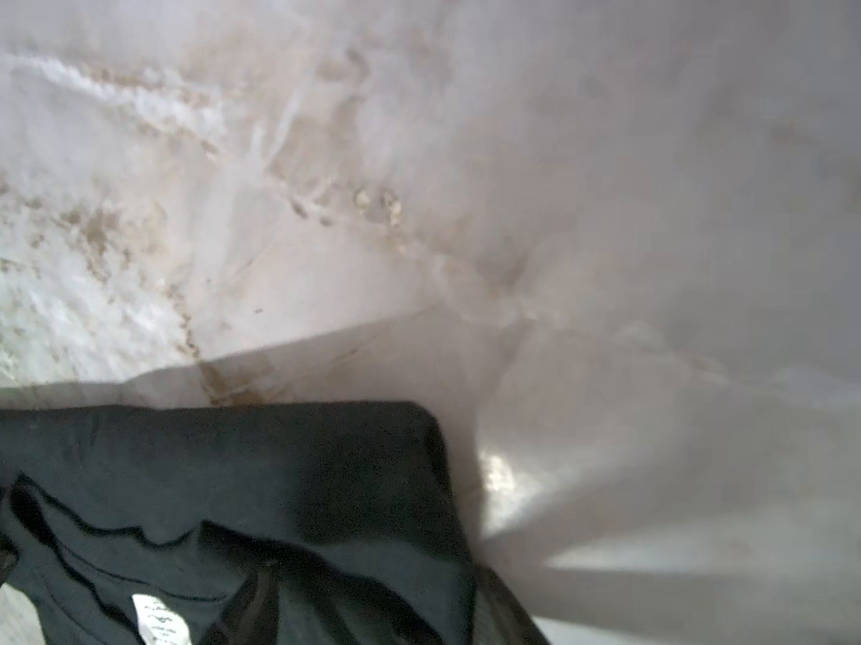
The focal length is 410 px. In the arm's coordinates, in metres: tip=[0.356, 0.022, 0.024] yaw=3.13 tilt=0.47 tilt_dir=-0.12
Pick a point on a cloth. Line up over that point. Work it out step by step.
Cloth: at (150, 503)
Going straight down, the gripper lands at: (378, 589)
Error right in the image ≈ -0.077 m
Error up in the image ≈ -0.005 m, ignoring height (the point only appears above the landing spot because of the viewpoint)
Image right, in the arm's axes = (cos(yaw), sin(yaw)) = (cos(3.13), sin(3.13)) = (-1.000, 0.012)
Image up, in the arm's axes = (-sin(yaw), cos(yaw)) = (-0.012, -1.000)
Move = error right × image right + error up × image up = -0.077 × (-1.000, 0.012) + (-0.005) × (-0.012, -1.000) = (0.077, 0.004) m
Goal = tip + move = (0.356, 0.022) + (0.077, 0.004) = (0.433, 0.026) m
Distance to move = √(0.077² + 0.004²) = 0.077 m
Lined up before moving (within 0.02 m)? 0.077 ≥ 0.02, so no
